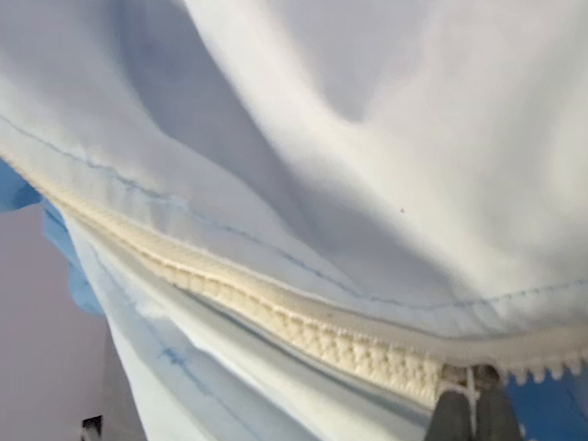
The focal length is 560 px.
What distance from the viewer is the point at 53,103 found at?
6.65 inches

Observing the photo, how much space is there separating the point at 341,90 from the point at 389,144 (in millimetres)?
19

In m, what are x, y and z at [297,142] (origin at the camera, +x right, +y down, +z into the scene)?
(0.002, -0.018, 0.146)

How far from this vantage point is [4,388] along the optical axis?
0.741m

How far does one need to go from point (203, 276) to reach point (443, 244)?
5.8 cm

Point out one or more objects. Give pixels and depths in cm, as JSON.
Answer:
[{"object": "cream zipper", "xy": [345, 334], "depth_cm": 12.5}]

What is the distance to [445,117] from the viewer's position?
0.118 meters

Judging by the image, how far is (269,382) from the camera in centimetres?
15.5

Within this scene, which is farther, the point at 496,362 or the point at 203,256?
the point at 203,256

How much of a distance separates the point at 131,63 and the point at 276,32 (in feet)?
0.197

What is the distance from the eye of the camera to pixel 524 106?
10.8 cm

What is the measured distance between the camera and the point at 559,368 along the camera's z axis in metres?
0.108

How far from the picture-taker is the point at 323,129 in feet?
0.451

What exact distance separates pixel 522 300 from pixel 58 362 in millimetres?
713

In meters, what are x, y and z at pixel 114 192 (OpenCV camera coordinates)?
(-0.041, -0.008, 0.158)

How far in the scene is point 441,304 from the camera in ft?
0.403
